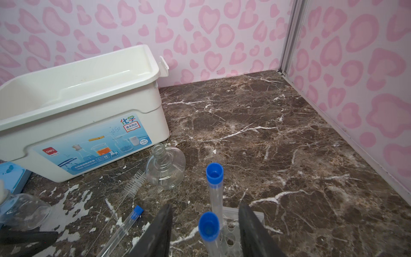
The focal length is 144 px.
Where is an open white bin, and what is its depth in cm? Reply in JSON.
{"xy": [89, 106], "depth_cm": 24.5}
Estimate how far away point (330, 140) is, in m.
0.33
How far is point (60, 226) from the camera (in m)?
0.27
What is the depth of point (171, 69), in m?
0.59
